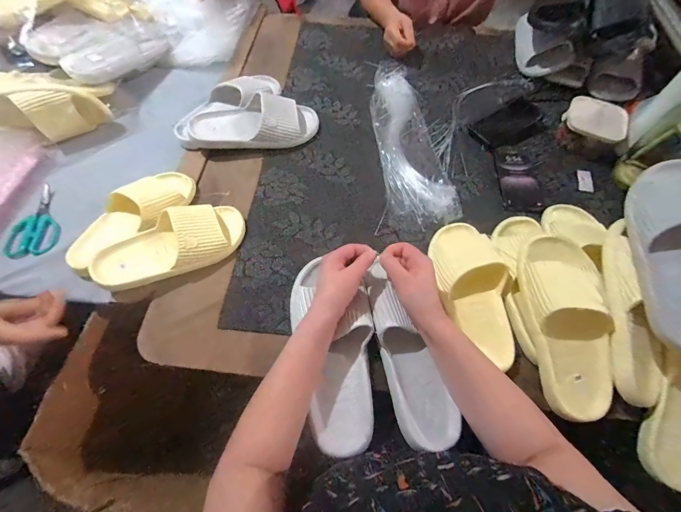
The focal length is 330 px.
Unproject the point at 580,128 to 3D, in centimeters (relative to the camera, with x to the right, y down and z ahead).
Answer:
(48.8, -26.0, 66.8)

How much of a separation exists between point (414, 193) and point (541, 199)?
24.2cm

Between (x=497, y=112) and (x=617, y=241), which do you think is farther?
(x=497, y=112)

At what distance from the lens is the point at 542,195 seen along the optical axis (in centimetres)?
62.9

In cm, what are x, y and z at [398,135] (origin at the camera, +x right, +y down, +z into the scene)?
(12.1, -25.3, 68.9)

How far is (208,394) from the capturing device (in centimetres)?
73.2

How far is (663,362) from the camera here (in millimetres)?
450

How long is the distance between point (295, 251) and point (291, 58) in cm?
55.6

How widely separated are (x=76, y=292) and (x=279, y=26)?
813 mm

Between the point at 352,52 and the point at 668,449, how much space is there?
3.182 ft

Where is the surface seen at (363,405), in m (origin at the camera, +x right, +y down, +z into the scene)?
(0.031, 0.201, 0.441)

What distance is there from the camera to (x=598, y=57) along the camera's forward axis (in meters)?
0.741

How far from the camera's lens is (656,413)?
0.445 metres

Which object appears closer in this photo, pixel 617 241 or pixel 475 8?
pixel 617 241

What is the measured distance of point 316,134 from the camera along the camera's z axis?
710mm

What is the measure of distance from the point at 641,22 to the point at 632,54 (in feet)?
0.194

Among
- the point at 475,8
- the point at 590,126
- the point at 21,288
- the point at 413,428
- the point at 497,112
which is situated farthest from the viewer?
the point at 475,8

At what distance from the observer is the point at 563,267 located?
44.7 centimetres

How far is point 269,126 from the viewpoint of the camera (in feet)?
2.146

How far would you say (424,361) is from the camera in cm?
46.8

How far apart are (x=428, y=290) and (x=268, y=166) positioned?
1.360ft

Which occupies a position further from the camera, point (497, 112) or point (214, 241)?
point (497, 112)

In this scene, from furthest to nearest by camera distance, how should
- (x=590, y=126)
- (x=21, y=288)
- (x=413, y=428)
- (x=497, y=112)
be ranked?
(x=497, y=112) → (x=590, y=126) → (x=21, y=288) → (x=413, y=428)
